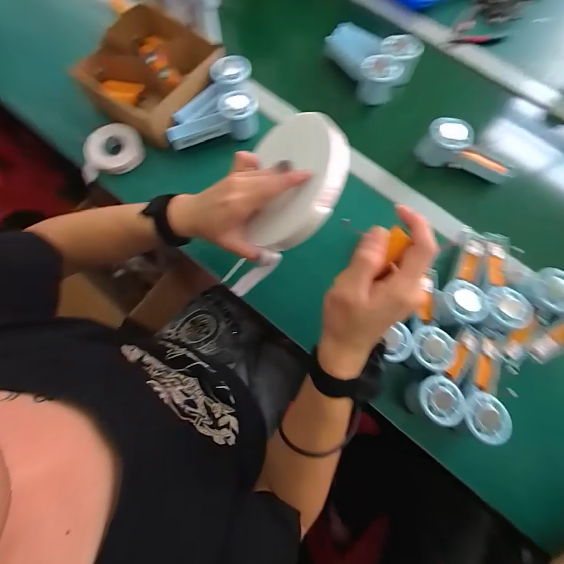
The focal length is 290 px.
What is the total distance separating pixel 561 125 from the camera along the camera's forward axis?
0.58 m

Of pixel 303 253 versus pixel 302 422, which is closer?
pixel 302 422

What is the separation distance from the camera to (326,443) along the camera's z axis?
28.9 cm

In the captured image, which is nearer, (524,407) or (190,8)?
(190,8)

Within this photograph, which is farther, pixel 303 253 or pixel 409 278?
pixel 303 253

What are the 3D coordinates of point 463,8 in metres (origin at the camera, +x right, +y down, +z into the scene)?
(0.385, -0.580, 0.617)

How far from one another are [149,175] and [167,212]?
261 millimetres

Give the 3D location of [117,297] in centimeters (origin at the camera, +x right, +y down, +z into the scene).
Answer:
(-54.9, 5.1, 97.2)

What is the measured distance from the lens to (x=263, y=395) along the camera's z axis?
47.9cm

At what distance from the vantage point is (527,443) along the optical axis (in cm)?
53.9

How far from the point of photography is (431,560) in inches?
21.24

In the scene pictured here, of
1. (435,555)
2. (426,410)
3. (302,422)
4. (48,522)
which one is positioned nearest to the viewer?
(48,522)

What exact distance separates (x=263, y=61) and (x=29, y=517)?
3.616ft

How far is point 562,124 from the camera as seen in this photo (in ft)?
1.89

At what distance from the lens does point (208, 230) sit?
0.33m

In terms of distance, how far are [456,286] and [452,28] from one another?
55.7cm

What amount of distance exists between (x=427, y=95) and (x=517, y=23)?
0.683ft

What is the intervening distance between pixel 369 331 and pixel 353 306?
3.0 cm

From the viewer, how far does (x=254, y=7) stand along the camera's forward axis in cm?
79.2

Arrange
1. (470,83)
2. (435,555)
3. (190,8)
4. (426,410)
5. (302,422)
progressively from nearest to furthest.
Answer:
1. (302,422)
2. (426,410)
3. (190,8)
4. (435,555)
5. (470,83)

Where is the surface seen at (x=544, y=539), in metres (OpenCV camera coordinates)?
(0.361, 0.353, 0.400)

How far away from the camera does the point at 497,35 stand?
0.59m

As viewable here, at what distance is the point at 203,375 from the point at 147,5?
0.66m
